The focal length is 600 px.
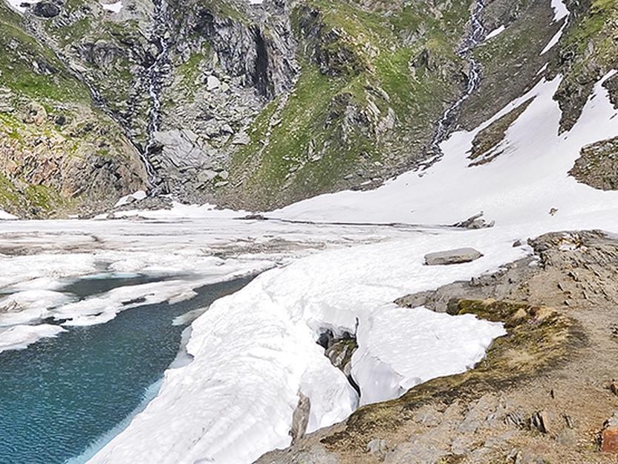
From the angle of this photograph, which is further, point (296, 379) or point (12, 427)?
point (296, 379)

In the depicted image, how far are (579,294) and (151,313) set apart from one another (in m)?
21.0

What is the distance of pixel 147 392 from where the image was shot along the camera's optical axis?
69.1ft

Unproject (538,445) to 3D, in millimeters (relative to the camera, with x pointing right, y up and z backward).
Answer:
(3818, -3655, -11107)

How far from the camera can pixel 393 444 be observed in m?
11.7

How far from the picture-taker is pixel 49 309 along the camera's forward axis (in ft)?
105

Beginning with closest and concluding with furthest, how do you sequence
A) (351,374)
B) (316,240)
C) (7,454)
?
(7,454) < (351,374) < (316,240)

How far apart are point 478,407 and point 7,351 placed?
20.3 m

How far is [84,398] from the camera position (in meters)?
20.0

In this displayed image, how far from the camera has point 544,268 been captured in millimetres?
29038

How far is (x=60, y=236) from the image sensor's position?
7501cm

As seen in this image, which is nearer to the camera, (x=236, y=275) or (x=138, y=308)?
(x=138, y=308)

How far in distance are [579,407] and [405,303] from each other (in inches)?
501

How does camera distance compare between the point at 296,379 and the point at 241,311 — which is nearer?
the point at 296,379

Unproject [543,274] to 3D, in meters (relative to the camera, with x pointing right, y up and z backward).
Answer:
(9.72, -1.80, -27.77)

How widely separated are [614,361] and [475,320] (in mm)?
5592

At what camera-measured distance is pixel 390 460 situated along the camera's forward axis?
11.0 metres

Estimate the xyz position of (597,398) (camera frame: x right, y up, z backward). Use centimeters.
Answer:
(553, -329, -1298)

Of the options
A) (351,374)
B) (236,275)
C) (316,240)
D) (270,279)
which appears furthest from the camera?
(316,240)

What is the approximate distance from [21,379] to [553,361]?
17858 millimetres

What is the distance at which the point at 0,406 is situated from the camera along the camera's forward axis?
1875 cm

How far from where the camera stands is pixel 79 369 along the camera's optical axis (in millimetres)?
23019

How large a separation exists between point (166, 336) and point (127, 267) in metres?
22.1
